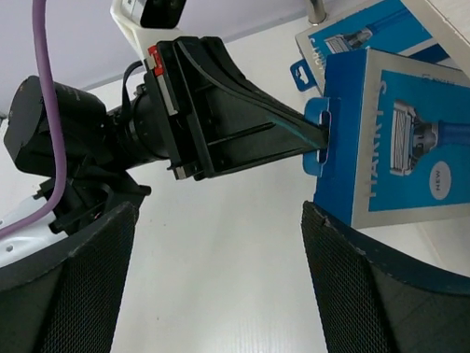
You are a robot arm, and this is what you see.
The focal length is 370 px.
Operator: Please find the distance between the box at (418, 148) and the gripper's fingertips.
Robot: around 16.2cm
